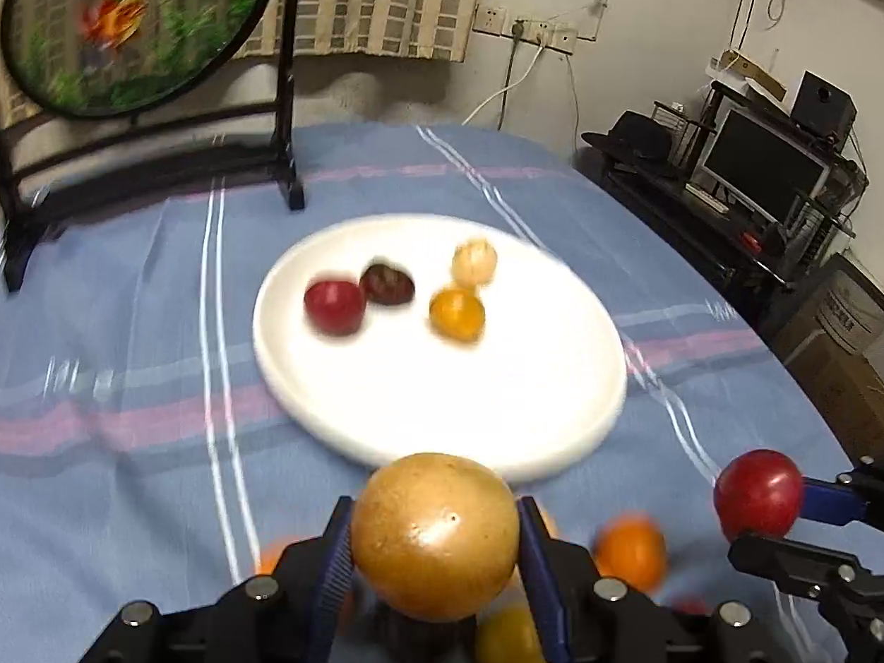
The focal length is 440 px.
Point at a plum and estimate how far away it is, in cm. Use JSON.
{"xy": [759, 491], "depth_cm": 12.3}
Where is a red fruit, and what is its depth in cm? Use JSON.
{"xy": [334, 308], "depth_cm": 27.0}
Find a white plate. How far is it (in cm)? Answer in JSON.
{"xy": [505, 435], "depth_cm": 26.7}
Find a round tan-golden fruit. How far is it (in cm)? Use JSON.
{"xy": [435, 533], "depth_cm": 9.7}
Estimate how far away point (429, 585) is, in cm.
9.5
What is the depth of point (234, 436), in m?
0.237
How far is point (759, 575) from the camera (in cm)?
11.8
